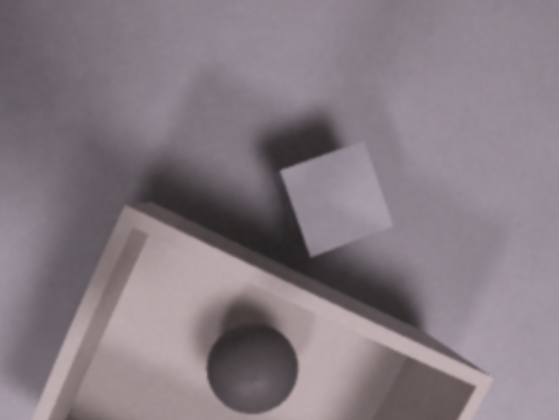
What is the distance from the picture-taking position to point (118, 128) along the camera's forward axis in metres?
0.252

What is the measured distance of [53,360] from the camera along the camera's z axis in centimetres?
25.1

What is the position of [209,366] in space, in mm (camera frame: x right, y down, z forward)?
(-30, 70, 228)

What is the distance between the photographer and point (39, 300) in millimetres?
250

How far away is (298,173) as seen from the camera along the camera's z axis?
22.4 centimetres

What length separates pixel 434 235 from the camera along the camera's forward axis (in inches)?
10.72

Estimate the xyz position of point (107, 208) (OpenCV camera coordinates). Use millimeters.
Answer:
(-85, -1, 253)

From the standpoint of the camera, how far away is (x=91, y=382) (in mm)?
251

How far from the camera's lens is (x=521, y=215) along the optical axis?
27.8cm

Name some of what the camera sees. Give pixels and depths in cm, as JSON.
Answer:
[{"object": "cube", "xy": [331, 200], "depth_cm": 22.6}, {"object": "ball", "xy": [252, 368], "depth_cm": 21.8}]

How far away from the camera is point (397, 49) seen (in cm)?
26.8
